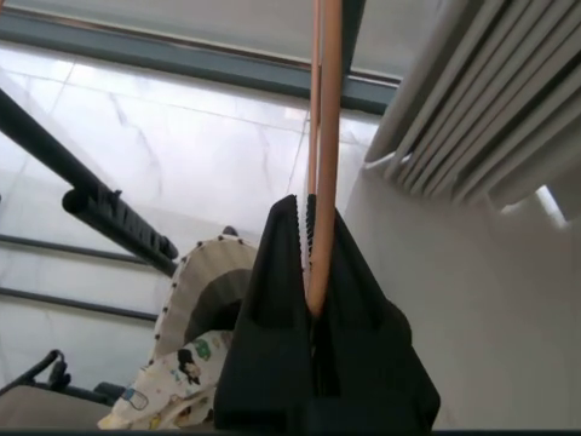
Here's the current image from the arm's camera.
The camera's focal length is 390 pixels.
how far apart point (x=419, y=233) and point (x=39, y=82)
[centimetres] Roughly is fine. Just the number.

119

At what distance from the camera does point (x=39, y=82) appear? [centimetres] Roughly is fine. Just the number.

111

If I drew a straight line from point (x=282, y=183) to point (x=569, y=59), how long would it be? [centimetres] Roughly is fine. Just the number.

67

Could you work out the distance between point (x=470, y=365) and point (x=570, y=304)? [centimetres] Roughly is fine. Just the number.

33

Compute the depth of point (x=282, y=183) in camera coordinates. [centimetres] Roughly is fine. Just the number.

110

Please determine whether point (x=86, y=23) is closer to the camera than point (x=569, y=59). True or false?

False

